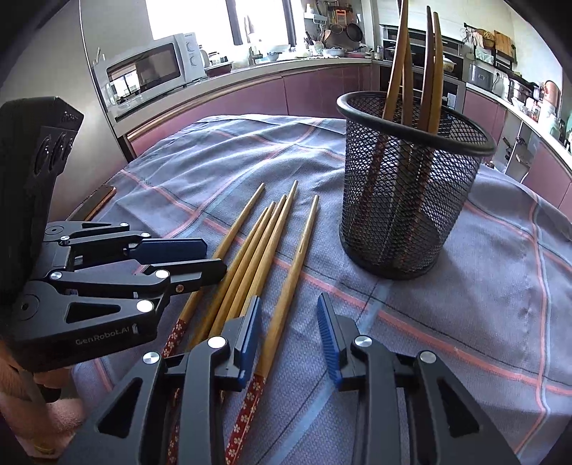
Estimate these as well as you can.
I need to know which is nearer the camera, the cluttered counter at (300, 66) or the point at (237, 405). point at (237, 405)
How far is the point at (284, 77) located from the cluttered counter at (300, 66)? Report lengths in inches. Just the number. 5.7
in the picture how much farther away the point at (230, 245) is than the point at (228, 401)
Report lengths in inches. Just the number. 2.8
